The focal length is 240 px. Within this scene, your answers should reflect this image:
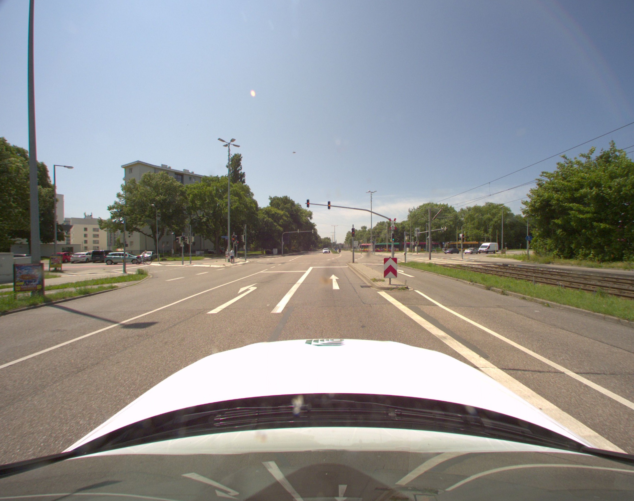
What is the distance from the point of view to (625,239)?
19439 mm

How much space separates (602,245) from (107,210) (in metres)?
71.4

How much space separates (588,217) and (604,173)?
377 cm

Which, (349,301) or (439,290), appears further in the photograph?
(439,290)

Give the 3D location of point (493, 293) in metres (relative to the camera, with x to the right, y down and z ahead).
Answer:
(5.97, 1.51, 8.20)

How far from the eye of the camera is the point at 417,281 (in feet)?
34.7

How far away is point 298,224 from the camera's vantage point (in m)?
65.8

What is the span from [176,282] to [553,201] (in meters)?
33.0

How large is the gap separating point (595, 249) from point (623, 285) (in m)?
15.4

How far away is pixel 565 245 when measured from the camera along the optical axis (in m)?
24.1

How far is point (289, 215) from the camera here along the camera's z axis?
6095 cm

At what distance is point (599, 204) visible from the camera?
19.9 metres

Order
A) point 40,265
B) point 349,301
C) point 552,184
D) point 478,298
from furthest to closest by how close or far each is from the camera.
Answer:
point 552,184
point 40,265
point 478,298
point 349,301

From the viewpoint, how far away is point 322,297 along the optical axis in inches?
292

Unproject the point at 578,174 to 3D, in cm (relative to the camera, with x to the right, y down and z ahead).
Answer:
(2268, -651, 2096)

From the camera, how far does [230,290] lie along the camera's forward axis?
29.4ft

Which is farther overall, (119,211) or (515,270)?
(119,211)

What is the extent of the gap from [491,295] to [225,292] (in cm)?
910

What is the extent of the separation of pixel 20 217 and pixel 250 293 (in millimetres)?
27626

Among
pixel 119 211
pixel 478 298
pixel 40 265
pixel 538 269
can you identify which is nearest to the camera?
pixel 478 298

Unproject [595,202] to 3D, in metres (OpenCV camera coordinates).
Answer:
(22.77, -3.83, 19.68)

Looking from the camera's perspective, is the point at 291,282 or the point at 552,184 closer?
the point at 291,282

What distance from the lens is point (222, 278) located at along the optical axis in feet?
44.1
